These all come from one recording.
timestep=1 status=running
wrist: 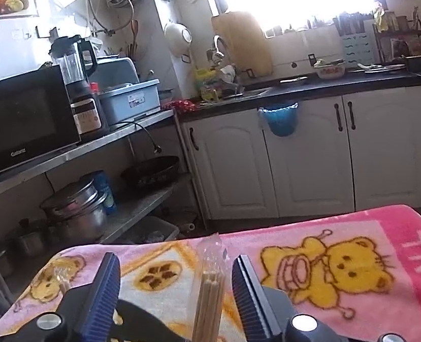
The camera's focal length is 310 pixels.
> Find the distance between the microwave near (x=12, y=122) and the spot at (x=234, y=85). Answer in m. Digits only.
1.33
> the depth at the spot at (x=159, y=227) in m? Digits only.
1.43
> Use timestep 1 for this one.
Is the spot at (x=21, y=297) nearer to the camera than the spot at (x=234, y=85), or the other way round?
spot at (x=21, y=297)
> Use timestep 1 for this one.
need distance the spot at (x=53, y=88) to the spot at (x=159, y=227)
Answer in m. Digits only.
0.82
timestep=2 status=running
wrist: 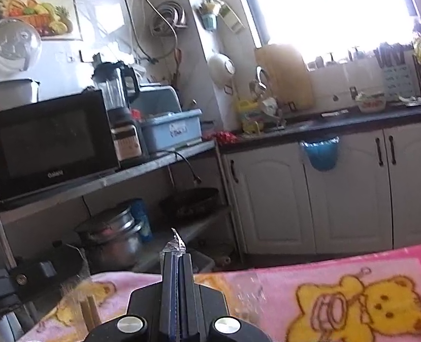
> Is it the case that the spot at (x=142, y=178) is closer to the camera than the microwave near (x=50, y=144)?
No
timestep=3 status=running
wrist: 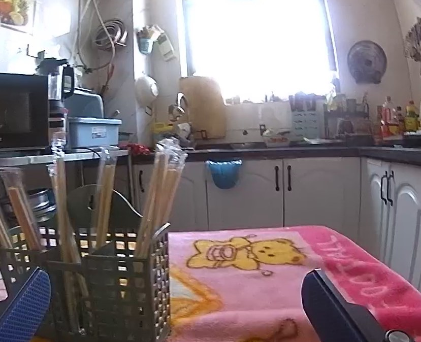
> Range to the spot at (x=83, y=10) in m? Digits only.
1.69
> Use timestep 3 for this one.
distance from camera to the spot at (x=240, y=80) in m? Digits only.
2.28
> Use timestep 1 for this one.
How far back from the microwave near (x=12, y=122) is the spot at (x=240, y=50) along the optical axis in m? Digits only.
1.15
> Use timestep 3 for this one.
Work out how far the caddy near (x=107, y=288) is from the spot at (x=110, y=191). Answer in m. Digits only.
0.11
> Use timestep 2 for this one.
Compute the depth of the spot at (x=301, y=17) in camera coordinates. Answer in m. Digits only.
1.91
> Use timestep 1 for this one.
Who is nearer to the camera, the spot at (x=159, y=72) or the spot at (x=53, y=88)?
spot at (x=53, y=88)
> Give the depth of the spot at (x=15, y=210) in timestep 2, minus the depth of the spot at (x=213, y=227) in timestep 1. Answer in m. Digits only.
-1.08
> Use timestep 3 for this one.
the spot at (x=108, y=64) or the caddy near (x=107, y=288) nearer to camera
caddy near (x=107, y=288)
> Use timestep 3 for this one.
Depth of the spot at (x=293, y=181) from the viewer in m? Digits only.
1.57
